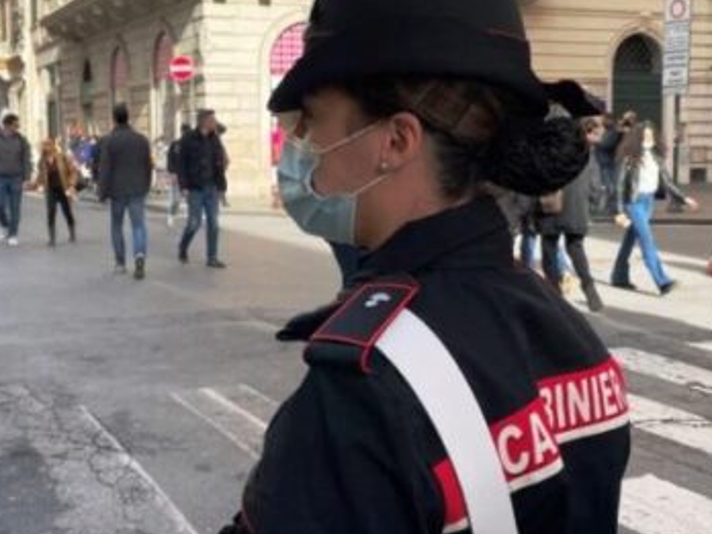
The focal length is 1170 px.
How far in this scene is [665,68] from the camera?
16801 mm

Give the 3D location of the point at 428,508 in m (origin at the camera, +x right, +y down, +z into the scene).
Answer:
(0.07, 0.25, 1.24)

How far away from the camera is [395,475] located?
1208mm

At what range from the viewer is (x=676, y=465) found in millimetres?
5880

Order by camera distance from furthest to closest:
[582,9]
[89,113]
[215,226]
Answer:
[89,113], [582,9], [215,226]

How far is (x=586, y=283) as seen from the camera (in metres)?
10.6

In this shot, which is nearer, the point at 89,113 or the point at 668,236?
the point at 668,236

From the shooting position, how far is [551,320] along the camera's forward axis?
1.49 meters

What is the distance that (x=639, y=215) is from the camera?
1186 centimetres

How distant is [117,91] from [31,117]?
10503 millimetres

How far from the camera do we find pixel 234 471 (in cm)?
557

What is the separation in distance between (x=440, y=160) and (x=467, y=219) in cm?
8

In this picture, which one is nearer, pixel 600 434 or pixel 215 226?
pixel 600 434

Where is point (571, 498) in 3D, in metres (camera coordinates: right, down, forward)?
(0.26, 0.28, 1.47)

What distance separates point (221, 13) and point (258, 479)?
26.1 metres

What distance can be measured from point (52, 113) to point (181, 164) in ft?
101

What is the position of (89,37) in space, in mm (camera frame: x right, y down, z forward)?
(-8402, -7216, 36298)

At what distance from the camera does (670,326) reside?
998 centimetres

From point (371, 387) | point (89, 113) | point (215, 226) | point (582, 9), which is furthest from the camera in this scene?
point (89, 113)

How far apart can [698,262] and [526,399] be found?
13.5 metres

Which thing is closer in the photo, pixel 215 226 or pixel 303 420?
pixel 303 420

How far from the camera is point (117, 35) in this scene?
3301cm

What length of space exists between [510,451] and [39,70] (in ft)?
149
